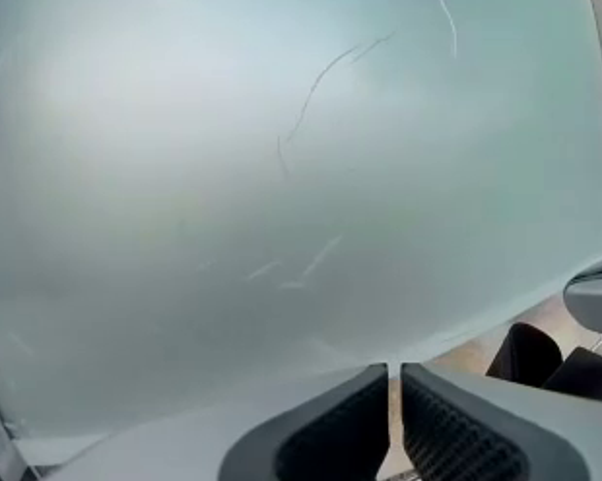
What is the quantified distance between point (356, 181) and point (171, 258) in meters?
0.258

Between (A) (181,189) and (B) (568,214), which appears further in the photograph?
(B) (568,214)

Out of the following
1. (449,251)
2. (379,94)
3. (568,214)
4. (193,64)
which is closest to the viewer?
(193,64)

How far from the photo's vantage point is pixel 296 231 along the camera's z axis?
15.47 inches

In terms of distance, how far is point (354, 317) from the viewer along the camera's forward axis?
428 millimetres

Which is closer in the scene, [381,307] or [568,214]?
[381,307]

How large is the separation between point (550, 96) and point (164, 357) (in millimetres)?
937

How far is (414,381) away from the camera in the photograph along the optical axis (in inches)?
3.64

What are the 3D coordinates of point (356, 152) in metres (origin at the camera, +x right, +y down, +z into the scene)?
(0.074, -0.125, 0.399)

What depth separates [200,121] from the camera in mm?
351

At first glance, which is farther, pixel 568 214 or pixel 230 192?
pixel 568 214

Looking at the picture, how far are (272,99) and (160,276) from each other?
0.257 m

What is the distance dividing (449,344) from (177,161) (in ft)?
1.723

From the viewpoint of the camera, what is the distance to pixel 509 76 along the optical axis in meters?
0.458

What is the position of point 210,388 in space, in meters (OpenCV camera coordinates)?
(-0.129, 0.199, 0.392)

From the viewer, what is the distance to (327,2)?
363 millimetres

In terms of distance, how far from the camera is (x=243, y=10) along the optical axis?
0.342 m

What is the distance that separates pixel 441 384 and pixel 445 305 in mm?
447

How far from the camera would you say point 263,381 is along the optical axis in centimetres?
40.6

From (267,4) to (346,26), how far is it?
0.119 m

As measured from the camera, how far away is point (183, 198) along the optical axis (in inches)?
14.08

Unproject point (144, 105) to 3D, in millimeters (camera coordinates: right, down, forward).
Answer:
(-194, -155, 334)

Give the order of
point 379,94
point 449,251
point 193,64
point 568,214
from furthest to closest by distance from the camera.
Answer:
point 568,214
point 449,251
point 379,94
point 193,64
